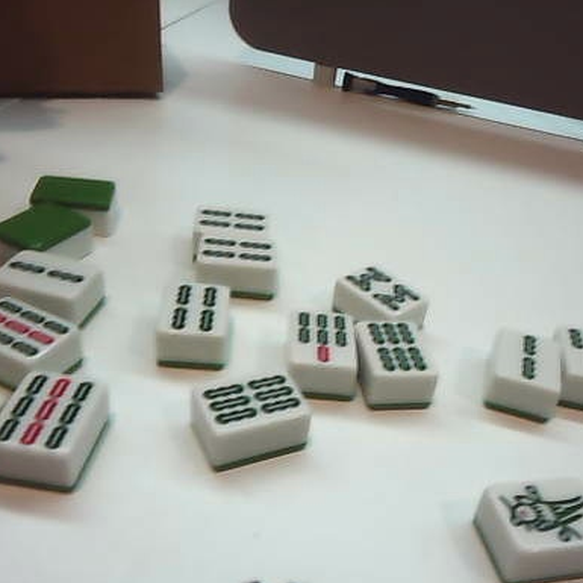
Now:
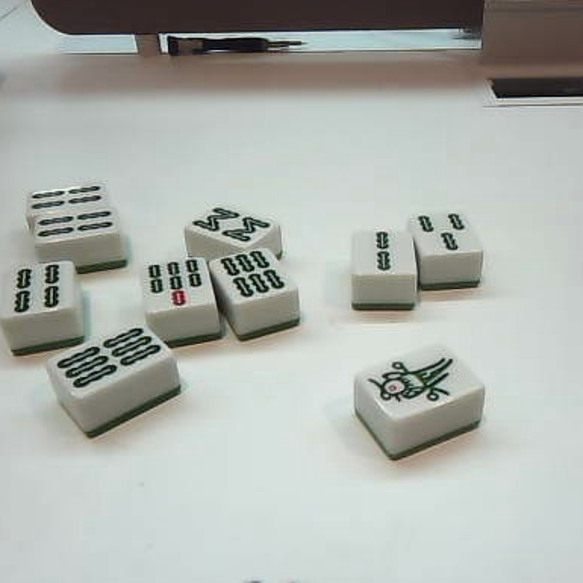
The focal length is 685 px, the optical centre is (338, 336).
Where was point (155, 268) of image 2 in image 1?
[304, 316]
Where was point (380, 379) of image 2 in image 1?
[512, 500]
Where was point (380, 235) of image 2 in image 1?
[528, 339]
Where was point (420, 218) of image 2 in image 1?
[570, 331]
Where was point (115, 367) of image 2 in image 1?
[256, 411]
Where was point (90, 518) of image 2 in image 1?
[202, 558]
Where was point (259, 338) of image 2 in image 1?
[387, 411]
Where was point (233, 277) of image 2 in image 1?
[378, 346]
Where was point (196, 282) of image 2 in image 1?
[341, 341]
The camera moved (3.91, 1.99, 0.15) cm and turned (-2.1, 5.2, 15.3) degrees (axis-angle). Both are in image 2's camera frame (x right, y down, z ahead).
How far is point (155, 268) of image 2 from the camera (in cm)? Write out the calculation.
Same point in image 1: (304, 316)
Lens distortion: small
With the camera's turn undone = (304, 316) rotated by (2.1, -5.2, -15.3) degrees = (234, 309)
Parallax in x = 234 − 155 = 79 px
Pixels from centre = 234 − 338 = -104 px
Depth = (focal length × move right − pixels from centre × move ahead) ÷ parallax = (685 × 3.91 − (-104) × 0.15) ÷ 79 = (2678.35 − (-15.6)) ÷ 79 = 2693.95 ÷ 79 = 34.1 cm
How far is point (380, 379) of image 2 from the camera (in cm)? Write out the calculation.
Same point in image 1: (512, 500)
Lens distortion: small
With the camera's turn undone = (512, 500) rotated by (2.1, -5.2, -15.3) degrees = (479, 429)
Parallax in x = 479 − 380 = 99 px
Pixels from centre = 479 − 338 = 141 px
Depth = (focal length × move right − pixels from centre × move ahead) ÷ parallax = (685 × 3.91 − 141 × 0.15) ÷ 99 = (2678.35 − 21.15) ÷ 99 = 2657.2 ÷ 99 = 26.8 cm
